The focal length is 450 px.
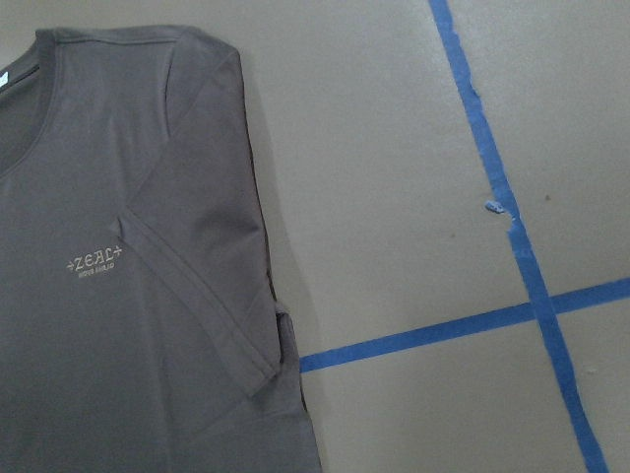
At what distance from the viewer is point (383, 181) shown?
0.934 feet

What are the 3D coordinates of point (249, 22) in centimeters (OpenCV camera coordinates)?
(-4.8, -15.4, 33.0)

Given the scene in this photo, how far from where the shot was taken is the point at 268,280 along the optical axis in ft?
0.96

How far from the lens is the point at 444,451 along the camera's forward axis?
257mm

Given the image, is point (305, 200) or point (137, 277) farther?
point (137, 277)

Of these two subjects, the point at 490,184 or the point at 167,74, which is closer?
the point at 490,184

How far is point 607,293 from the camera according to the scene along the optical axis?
24.0 centimetres

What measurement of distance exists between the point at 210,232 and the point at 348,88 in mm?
135

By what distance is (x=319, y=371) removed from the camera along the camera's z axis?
28.5 centimetres

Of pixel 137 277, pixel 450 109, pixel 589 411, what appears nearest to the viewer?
pixel 589 411

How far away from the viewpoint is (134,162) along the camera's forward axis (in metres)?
0.35

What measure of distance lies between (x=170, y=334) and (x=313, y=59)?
0.704 feet

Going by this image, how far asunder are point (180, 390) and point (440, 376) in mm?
174

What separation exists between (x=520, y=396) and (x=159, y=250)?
0.25 m

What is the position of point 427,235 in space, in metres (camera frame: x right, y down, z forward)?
(0.067, 0.000, 0.273)

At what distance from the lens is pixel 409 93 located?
11.24 inches

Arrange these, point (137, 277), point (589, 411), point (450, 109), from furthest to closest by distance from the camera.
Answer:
point (137, 277), point (450, 109), point (589, 411)

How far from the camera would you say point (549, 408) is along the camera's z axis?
0.796 ft

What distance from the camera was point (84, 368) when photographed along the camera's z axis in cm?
34.2

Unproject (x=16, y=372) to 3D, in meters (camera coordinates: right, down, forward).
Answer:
(-0.241, 0.111, 0.364)

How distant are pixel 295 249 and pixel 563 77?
0.615 feet

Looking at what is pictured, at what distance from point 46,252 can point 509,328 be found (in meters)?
0.35

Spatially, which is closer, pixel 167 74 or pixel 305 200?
pixel 305 200
